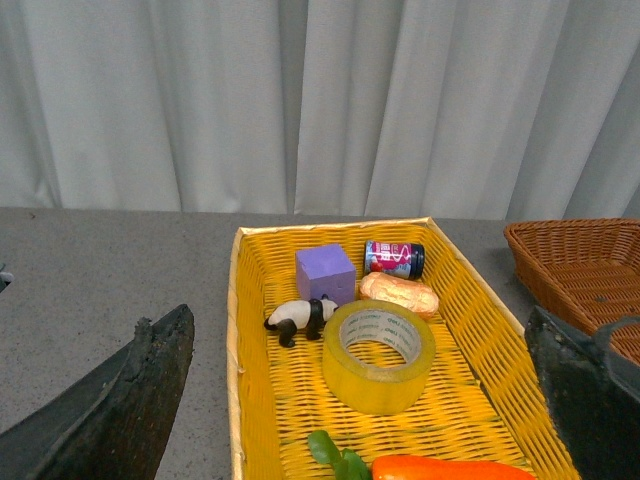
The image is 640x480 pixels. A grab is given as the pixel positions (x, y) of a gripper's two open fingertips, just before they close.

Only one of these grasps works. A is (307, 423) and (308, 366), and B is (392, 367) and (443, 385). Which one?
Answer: B

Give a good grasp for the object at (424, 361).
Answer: [[395, 358], [439, 349]]

